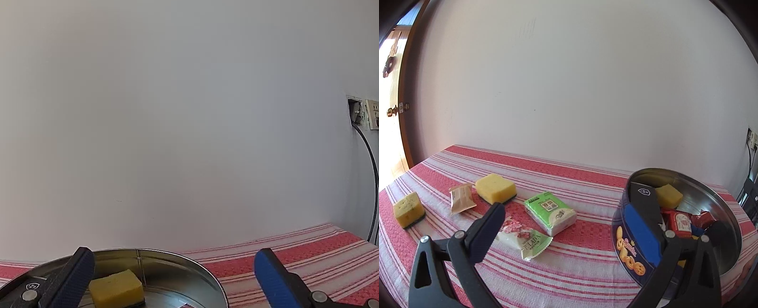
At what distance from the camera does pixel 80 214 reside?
0.371 meters

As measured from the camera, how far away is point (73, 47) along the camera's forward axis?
1.186ft

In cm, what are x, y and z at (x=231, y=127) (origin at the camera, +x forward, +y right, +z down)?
(40.5, 7.8, -5.0)

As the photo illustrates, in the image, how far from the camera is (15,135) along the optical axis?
35.0 centimetres

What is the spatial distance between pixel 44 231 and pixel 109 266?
0.202m

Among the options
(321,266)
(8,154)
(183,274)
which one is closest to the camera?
(183,274)

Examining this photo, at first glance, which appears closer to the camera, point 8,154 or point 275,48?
point 8,154

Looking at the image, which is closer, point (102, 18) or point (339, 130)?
point (102, 18)

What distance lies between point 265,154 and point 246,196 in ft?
0.299

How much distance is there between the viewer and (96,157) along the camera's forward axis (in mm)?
374

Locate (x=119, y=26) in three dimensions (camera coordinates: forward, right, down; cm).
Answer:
(37.2, -13.2, -26.4)

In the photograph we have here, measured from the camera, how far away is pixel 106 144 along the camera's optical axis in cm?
37.6

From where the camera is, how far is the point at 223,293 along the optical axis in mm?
161

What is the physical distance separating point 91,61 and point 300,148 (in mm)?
455

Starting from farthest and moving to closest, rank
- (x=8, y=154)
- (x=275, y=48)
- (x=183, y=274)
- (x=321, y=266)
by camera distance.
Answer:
(x=275, y=48), (x=8, y=154), (x=321, y=266), (x=183, y=274)

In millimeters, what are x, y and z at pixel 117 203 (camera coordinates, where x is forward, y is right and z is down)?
(380, -133, 89)

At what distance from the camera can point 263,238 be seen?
0.421 meters

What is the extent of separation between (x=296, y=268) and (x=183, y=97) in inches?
13.85

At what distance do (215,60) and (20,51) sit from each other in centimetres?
42.8

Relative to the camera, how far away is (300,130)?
0.427m

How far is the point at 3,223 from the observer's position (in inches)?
13.56

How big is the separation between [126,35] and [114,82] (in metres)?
0.103

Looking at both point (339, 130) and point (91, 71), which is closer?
point (91, 71)
